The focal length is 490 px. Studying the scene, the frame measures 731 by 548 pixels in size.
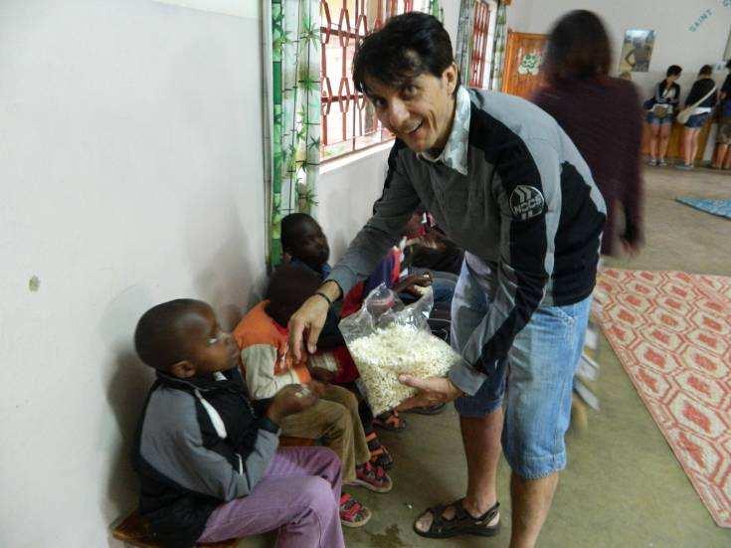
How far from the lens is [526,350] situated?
40.3 inches

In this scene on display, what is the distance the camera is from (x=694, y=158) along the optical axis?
7.73 metres

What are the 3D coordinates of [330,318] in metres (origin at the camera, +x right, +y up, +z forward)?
(-0.11, -0.14, 1.58)

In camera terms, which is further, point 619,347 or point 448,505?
point 619,347

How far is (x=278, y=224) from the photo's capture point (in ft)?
5.65

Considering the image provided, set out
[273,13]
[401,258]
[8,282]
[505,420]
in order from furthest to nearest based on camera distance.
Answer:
[401,258] > [273,13] > [505,420] > [8,282]

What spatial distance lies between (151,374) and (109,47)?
0.75 m

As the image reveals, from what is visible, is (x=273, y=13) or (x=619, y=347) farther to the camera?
(x=619, y=347)

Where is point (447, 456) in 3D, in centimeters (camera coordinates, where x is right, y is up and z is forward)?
(30, -67, 179)

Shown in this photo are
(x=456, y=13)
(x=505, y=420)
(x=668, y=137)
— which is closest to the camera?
(x=505, y=420)

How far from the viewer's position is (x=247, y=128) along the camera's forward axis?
5.00 ft

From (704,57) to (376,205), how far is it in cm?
872

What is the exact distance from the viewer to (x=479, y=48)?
5582 millimetres

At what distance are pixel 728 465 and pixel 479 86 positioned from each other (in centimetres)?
528

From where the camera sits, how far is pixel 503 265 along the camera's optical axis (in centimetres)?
91

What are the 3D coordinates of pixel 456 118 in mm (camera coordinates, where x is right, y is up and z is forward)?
(162, 274, 869)

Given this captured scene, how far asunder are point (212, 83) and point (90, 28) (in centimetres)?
42

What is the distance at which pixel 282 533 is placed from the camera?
1108 millimetres

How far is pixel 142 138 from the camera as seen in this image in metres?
1.08

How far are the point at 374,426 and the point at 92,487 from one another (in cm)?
108

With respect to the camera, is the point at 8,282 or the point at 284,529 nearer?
the point at 8,282

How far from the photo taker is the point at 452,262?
2.47 metres

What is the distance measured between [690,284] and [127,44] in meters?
3.60
